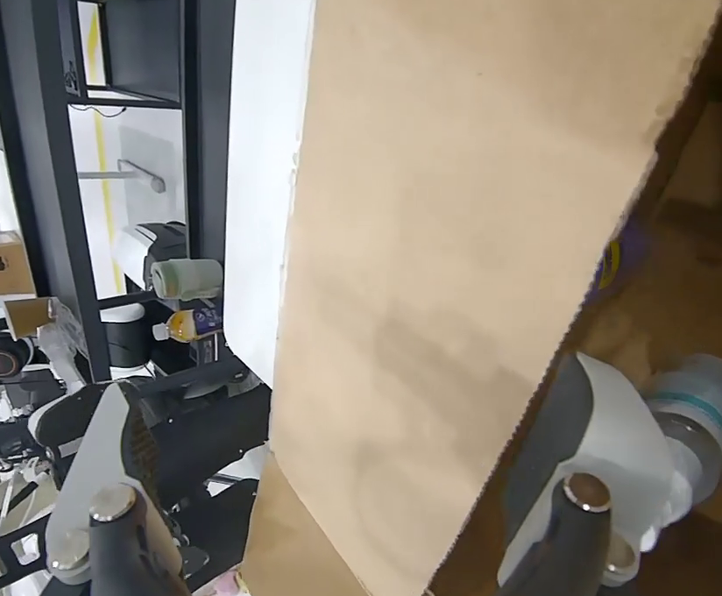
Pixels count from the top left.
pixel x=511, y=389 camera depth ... 4.5 inches
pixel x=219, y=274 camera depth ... 34.6 inches
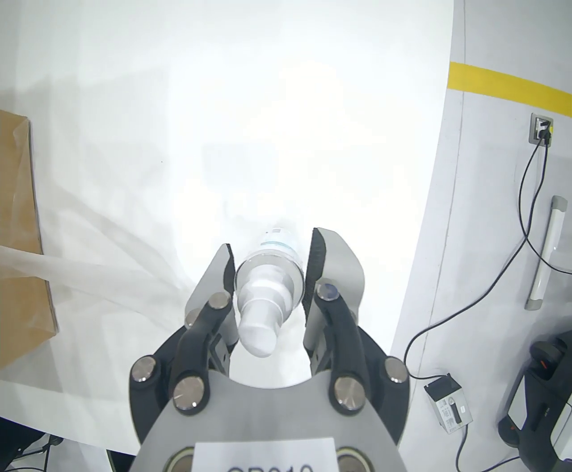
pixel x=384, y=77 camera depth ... 7.2 inches
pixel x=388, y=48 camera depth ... 7.0 inches
